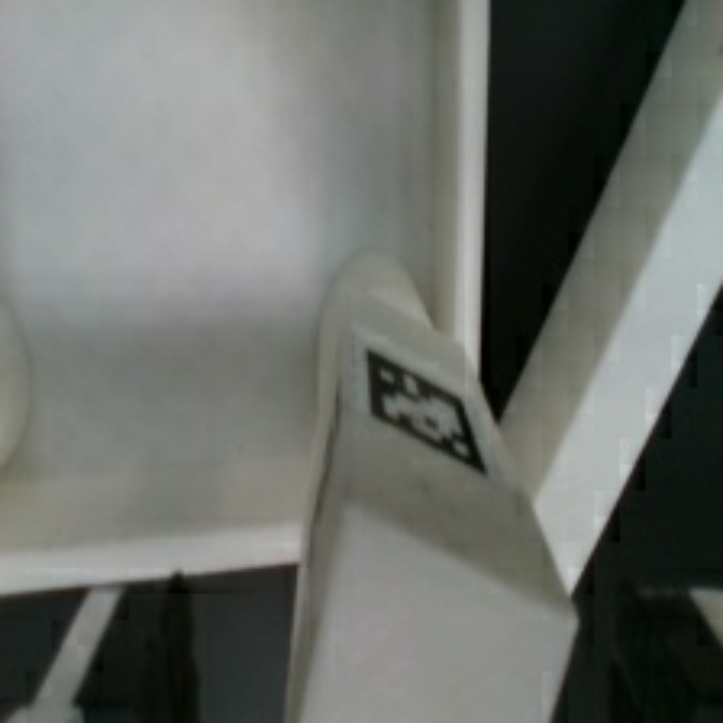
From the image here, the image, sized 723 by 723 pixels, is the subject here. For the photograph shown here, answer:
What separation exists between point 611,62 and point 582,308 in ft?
0.139

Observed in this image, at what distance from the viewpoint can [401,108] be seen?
146mm

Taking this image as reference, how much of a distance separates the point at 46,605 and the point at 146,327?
2.48 inches

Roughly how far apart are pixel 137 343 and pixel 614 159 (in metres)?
0.147

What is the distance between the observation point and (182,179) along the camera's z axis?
0.470 ft

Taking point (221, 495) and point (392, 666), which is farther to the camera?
point (221, 495)

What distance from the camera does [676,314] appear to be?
0.136 metres

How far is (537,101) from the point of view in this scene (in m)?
0.152

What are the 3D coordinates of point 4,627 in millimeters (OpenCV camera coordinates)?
(-115, 49, 162)

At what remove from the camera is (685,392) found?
17.4 cm

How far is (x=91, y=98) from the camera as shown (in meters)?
0.138

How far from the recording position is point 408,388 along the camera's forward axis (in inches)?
3.66

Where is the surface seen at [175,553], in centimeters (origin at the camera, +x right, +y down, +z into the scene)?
(-5.3, 3.1, 14.2)

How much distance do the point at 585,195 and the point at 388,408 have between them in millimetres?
103

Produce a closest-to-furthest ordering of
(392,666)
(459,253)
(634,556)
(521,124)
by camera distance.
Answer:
(392,666) < (459,253) < (521,124) < (634,556)

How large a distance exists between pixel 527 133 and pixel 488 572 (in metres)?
0.109

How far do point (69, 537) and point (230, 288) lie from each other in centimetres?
5.9

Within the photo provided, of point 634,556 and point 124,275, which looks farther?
point 634,556

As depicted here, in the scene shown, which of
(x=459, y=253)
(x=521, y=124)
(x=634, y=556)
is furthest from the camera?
(x=634, y=556)

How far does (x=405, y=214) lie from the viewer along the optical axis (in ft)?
0.497

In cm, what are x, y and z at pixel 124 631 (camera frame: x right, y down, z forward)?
(-3.5, 2.2, 7.4)

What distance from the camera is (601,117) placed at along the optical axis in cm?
15.5

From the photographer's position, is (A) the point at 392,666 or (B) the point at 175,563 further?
(B) the point at 175,563
